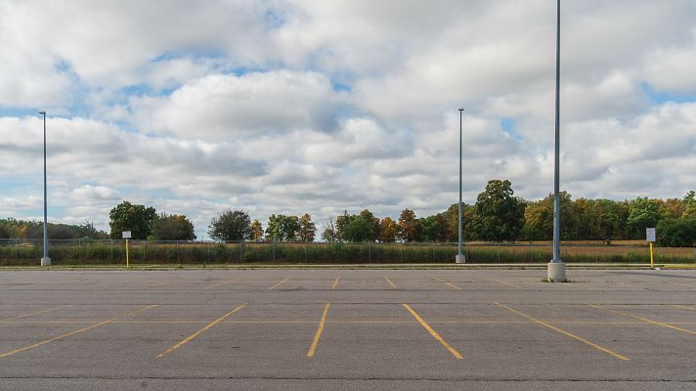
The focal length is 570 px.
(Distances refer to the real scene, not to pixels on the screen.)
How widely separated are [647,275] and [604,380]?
25843mm

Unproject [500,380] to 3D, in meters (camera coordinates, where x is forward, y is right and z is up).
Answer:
(7.63, 2.04, -2.48)

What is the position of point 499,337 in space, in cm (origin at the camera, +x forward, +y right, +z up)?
(1079, 285, -269)

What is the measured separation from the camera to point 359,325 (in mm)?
12305

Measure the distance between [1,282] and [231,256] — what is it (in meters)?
24.1

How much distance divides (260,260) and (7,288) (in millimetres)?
27366

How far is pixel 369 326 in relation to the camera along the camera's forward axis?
1203 cm

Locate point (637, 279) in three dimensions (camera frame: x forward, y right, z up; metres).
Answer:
(27.09, 13.75, -3.97)

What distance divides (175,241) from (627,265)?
1525 inches

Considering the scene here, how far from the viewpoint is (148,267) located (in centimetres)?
4006

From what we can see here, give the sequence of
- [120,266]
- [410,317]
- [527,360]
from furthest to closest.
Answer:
[120,266] → [410,317] → [527,360]

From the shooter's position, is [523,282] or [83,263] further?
[83,263]

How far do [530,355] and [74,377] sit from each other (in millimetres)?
6821

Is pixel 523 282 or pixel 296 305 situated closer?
pixel 296 305

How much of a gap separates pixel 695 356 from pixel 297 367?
21.0 feet

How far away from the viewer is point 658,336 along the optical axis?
11.0m

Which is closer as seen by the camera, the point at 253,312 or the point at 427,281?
the point at 253,312

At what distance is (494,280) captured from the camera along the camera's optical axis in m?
26.1

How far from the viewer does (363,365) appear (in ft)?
27.9

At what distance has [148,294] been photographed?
19.3 metres

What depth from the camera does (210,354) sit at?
931 centimetres

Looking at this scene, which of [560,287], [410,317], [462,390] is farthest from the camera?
[560,287]

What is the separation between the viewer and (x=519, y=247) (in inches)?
1986
